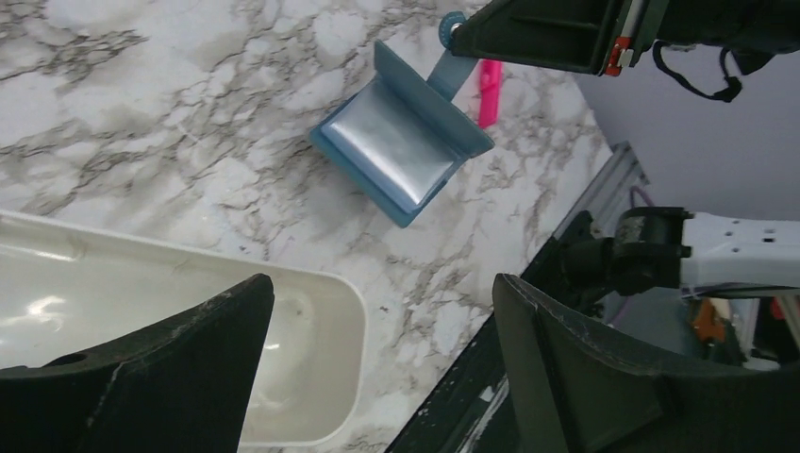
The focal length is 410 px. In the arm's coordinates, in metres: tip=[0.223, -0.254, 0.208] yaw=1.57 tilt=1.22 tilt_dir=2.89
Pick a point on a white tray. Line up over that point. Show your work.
White tray: at (92, 283)
Where the gripper would land: (244, 314)
Offset right in the picture ≈ -0.094 m
Offset up in the picture ≈ 0.015 m
Picture right, in the arm's axes = (cos(yaw), sin(yaw)) = (cos(1.57), sin(1.57)) = (0.001, 1.000)
Picture up, in the arm's axes = (-sin(yaw), cos(yaw)) = (-1.000, 0.001)
Move = offset right * picture right + offset up * picture up = -0.094 * (0.001, 1.000) + 0.015 * (-1.000, 0.001) = (-0.015, -0.094) m
Target = tip + move = (0.223, -0.254) + (-0.015, -0.094) = (0.208, -0.348) m
Length of the move = sqrt((-0.015)^2 + (-0.094)^2) = 0.095 m
Lined up to begin with (within 0.02 m)? 0.095 >= 0.02, so no
